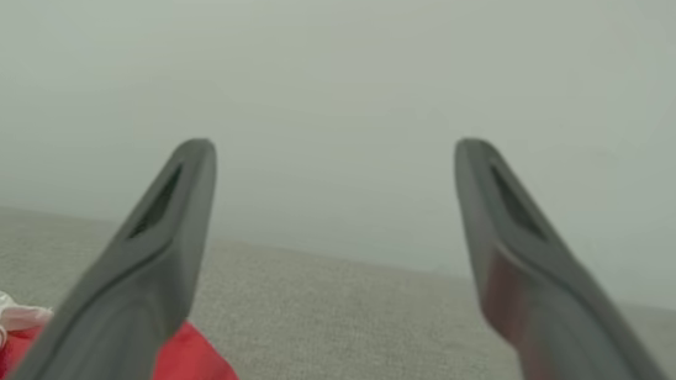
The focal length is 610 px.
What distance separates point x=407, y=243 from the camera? About 69.1 centimetres.
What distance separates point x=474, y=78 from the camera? About 60.8 centimetres.
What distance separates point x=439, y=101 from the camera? About 62.3 centimetres.
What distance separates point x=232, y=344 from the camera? About 38.4 centimetres.
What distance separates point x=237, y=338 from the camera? About 38.9 centimetres.
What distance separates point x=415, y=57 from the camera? About 60.9 centimetres.
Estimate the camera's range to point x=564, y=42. Roughly 58.1 centimetres from the viewpoint.
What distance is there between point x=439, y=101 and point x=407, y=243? Close to 16.9 centimetres.
